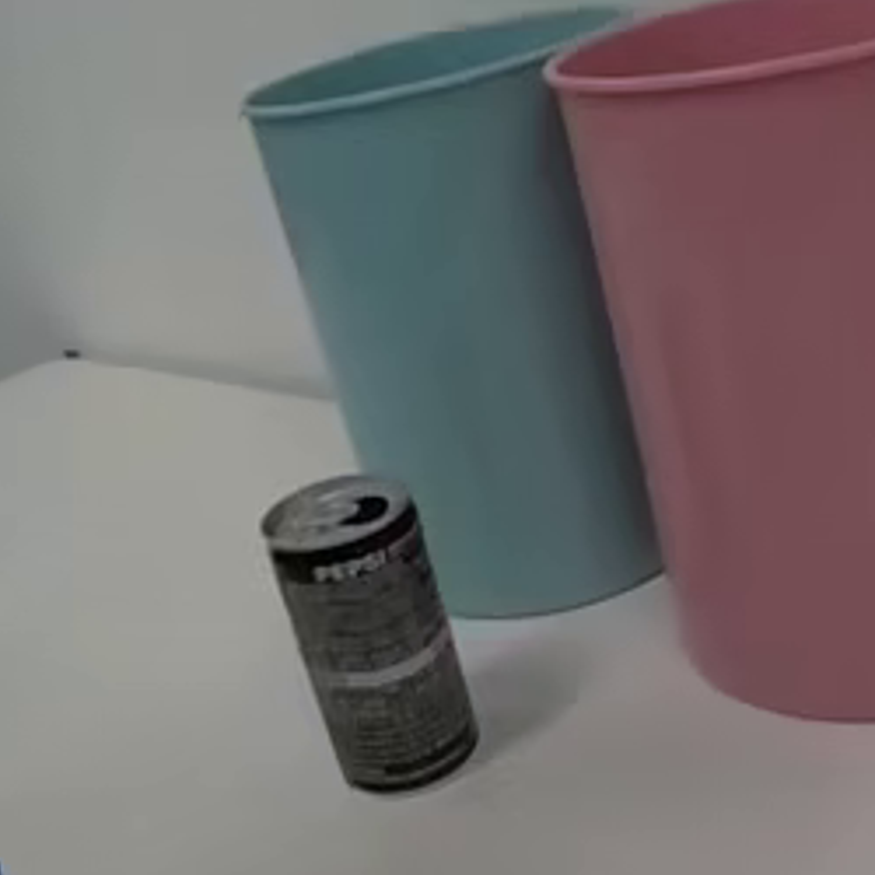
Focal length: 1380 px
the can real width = 50 mm
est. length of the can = 111 mm
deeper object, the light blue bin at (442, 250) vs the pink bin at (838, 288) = the light blue bin
